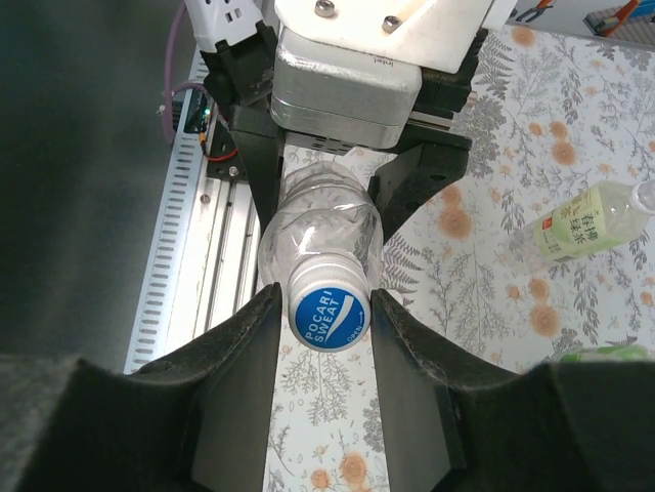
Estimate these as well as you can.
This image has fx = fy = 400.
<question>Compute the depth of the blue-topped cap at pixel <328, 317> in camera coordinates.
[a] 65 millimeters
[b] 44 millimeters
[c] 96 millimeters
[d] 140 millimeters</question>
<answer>[d] 140 millimeters</answer>
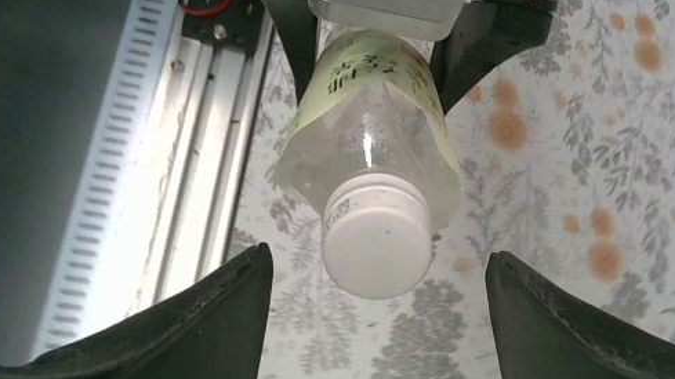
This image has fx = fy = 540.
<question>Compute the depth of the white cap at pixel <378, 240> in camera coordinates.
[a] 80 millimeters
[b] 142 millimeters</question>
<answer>[b] 142 millimeters</answer>
